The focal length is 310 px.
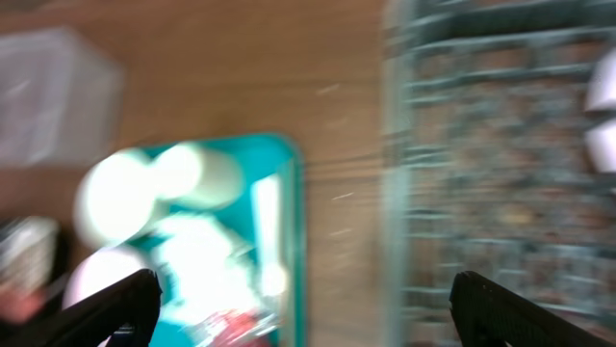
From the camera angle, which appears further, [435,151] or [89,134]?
[89,134]

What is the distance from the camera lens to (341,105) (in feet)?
1.249

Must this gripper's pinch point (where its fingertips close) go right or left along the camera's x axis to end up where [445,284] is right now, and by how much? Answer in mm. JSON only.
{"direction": "right", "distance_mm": 137}

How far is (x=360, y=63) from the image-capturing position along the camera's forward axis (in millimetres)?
382

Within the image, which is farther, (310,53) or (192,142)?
(192,142)

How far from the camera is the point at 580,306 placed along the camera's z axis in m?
0.267

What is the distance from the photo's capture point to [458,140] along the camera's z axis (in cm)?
32.1

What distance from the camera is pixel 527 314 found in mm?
65

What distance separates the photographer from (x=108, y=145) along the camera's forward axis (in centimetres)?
49.0

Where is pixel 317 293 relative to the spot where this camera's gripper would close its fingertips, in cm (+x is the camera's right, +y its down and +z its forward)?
(1.3, 10.1, 25.6)

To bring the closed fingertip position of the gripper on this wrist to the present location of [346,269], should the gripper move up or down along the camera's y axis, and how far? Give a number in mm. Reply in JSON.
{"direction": "down", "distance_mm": 72}

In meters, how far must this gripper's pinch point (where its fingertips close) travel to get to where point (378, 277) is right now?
0.262

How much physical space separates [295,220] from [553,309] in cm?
25.8

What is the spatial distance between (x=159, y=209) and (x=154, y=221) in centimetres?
1.6

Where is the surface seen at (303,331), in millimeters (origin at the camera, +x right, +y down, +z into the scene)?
(-2, 177, 348)

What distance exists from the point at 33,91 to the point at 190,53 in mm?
347

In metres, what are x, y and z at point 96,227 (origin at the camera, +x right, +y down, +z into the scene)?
(-0.278, 0.074, 0.412)

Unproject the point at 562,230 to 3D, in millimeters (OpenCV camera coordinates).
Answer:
(233, 53, 280)

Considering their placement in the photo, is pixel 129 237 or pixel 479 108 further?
pixel 129 237

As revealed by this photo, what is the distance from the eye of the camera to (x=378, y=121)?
362 mm

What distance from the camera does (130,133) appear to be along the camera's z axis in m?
0.483

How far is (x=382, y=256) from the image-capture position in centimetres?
33.5

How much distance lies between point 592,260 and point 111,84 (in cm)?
63.6

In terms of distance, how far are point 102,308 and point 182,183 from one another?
0.900 ft

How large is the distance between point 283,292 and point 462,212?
0.688ft

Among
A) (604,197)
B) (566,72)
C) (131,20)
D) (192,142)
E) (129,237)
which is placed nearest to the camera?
(604,197)

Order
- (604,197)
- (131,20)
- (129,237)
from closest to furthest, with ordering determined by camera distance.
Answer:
(604,197) → (129,237) → (131,20)
